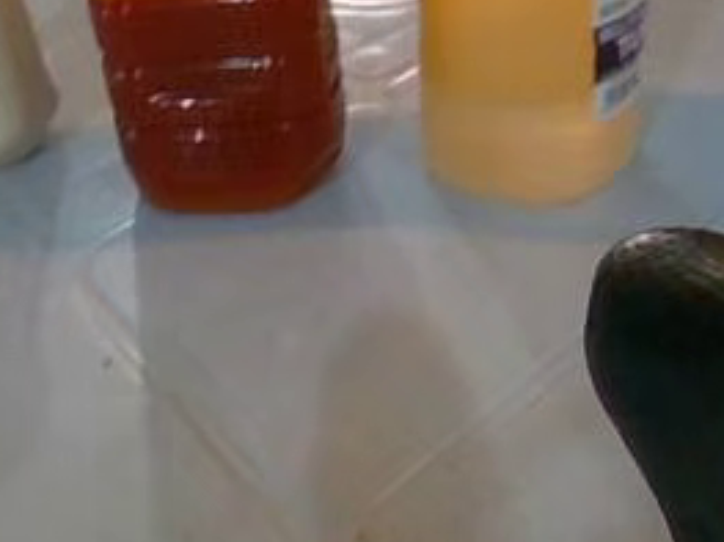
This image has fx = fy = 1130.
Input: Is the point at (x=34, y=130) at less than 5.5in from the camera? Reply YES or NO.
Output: NO
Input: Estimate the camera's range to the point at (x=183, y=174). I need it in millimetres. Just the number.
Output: 273
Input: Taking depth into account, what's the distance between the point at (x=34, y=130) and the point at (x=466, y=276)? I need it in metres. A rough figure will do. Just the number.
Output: 0.13
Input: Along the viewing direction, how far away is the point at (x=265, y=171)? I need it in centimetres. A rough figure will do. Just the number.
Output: 27
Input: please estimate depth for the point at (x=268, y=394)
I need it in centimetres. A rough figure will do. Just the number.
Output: 23
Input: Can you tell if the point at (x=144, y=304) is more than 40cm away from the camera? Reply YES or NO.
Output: NO
